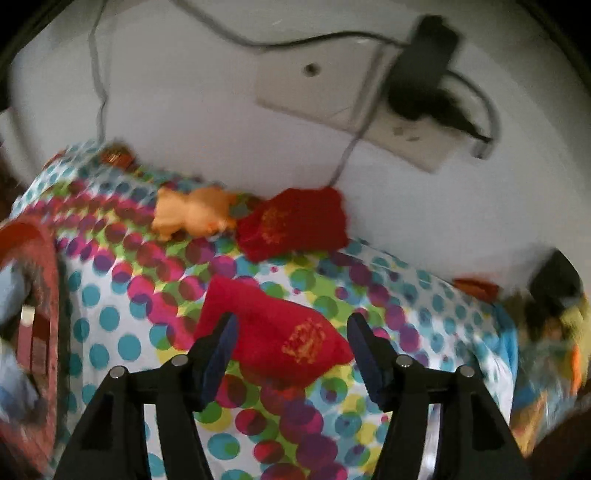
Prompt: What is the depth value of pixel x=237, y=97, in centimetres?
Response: 16.8 cm

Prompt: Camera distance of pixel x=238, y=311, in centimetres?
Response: 13.3 cm

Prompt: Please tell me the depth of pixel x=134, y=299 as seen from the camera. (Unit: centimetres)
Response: 16.9 cm

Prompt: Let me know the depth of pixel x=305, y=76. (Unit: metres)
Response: 0.137 m

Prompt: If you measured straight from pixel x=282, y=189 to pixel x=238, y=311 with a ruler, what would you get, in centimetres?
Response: 15.3 cm

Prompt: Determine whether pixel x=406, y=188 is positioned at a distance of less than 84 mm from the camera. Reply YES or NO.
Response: NO

